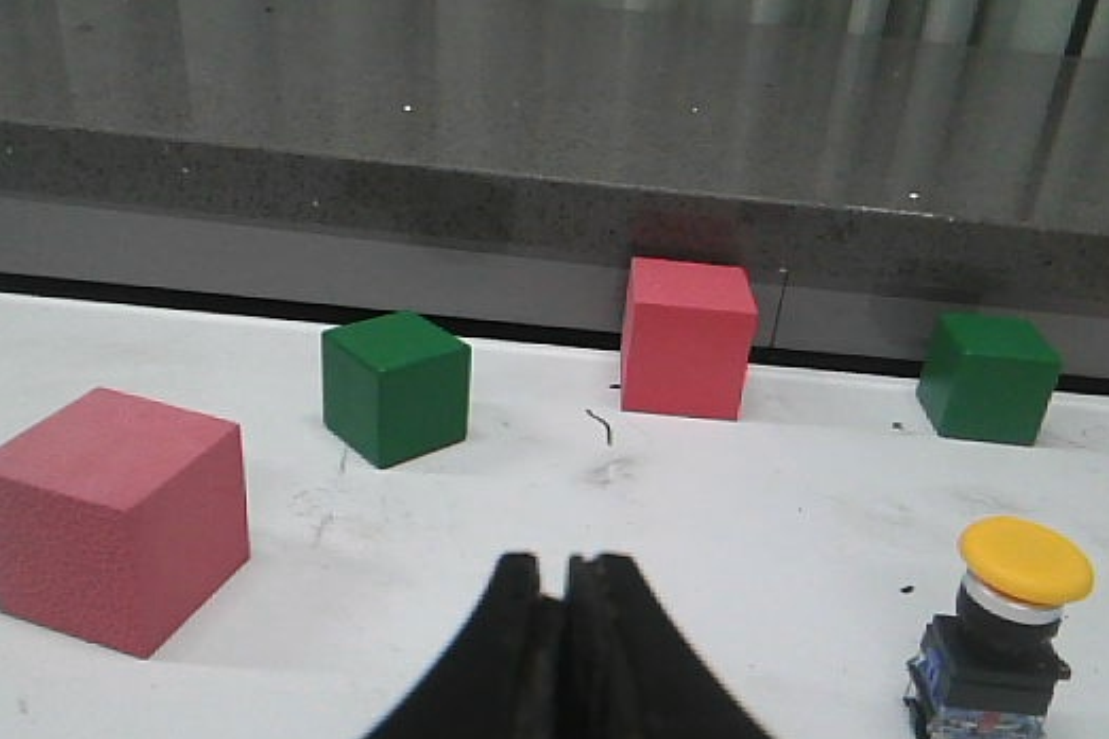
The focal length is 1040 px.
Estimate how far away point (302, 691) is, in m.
0.337
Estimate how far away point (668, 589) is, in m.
0.401
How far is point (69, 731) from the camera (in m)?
0.314
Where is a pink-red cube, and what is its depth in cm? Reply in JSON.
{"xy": [111, 508], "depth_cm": 31.4}
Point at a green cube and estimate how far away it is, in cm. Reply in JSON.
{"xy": [394, 370], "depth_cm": 43.6}
